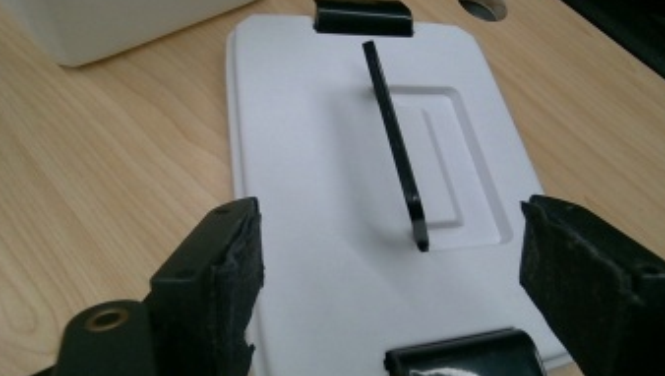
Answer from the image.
<question>Work out whether the spot at (207,150) or the handle at pixel (392,136) is the more distant one. Answer in a sentence.</question>
<answer>Of the spot at (207,150) and the handle at pixel (392,136), the more distant from the viewpoint is the spot at (207,150).</answer>
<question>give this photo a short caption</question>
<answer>gripper above a white lid on a table</answer>
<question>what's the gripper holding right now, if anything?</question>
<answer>nothing, it's open</answer>
<question>please estimate depth for the spot at (91,199)
(in millimeters) Roughly is fine. Answer in a sentence.</question>
<answer>The camera sees the spot at (91,199) at a depth of 225 millimetres.</answer>
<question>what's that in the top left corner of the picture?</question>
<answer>part of a whitish container</answer>
<question>depth check: the spot at (268,121) beyond the spot at (274,22)? True or false?</question>
<answer>false</answer>
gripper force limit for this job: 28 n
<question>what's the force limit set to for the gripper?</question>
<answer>the gripper force limit is 28 n.</answer>
